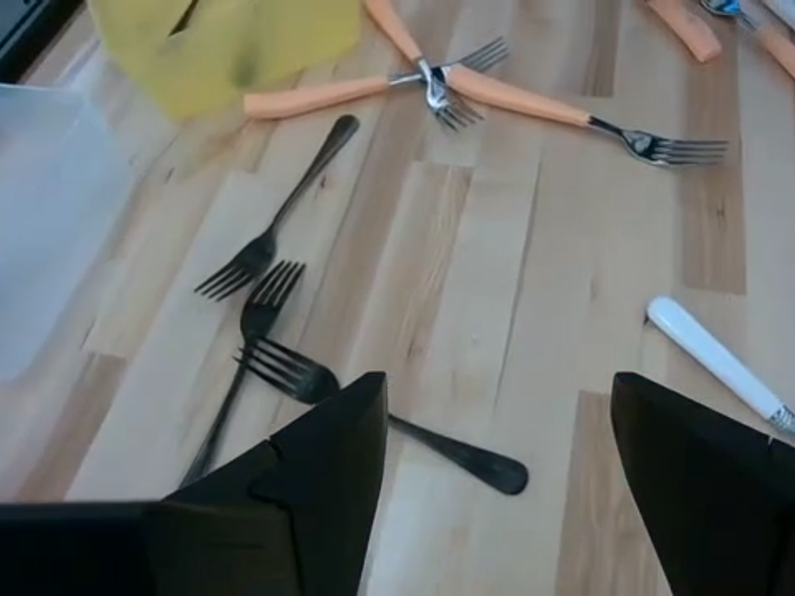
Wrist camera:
Say right or left: where are the gripper jaws relative to the orange-handled fork at [282, 105] in the photo? -> Right.
Quick one: down or up in the image to get the gripper lined up with the orange-handled fork at [282, 105]? -> Up.
In the image, going from the dark fork at [277, 365] to the orange-handled fork at [282, 105], is the direction up or down? -> Up.
When the black fork at [267, 298] is moved to the orange-handled fork at [282, 105], is the motion up or down in the image? -> Up.
Would moving the dark fork at [277, 365] left or right bring it to the horizontal centre of the image? -> Right.
Is the robot hand farther right than the black fork at [267, 298]? -> Yep.
With a forward move of 120 millimeters, do the fingertips end up beyond where they'd be level with the black fork at [267, 298]? -> Nope.
